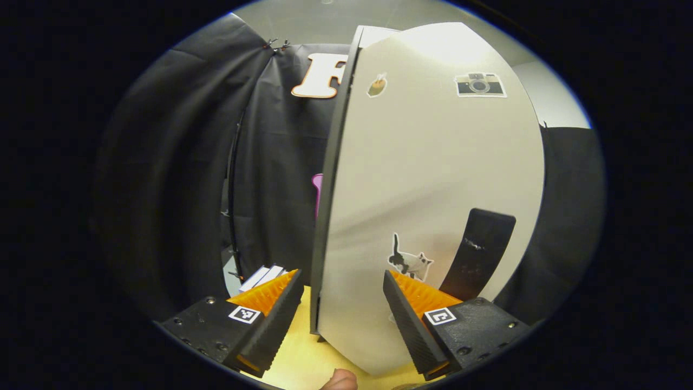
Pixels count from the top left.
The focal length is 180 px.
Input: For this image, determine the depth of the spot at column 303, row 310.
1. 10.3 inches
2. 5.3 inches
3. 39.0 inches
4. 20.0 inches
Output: 4
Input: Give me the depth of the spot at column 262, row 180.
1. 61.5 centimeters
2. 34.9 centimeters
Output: 1
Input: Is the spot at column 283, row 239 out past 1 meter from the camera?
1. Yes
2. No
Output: 2
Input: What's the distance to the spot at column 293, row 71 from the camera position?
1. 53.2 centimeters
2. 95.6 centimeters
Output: 1
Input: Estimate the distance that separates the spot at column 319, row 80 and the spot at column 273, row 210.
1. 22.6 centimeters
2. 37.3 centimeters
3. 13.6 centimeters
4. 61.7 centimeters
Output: 4
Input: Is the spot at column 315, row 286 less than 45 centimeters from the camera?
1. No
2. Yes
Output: 2
